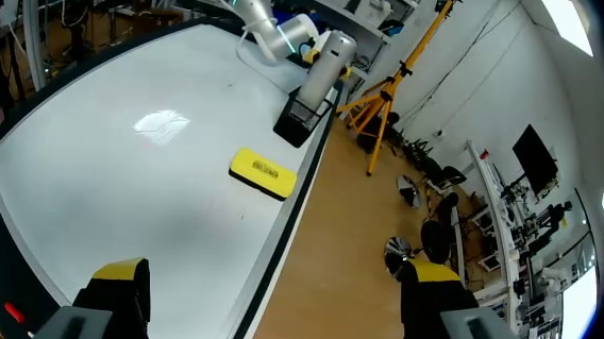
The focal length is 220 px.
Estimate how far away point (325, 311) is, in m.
1.011
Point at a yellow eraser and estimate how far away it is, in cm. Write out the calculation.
Location: (256, 171)
Opposite edges: (233, 159), (293, 189)
Size in the image = √((293 − 233)² + (189 − 159)²) = 67 px
Real size ≈ 11.1 cm
Distance from the camera = focal length × real size / size in the image = 220 × 11.1 / 67 = 36.4 cm
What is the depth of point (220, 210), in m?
0.328
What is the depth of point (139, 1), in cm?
183.4
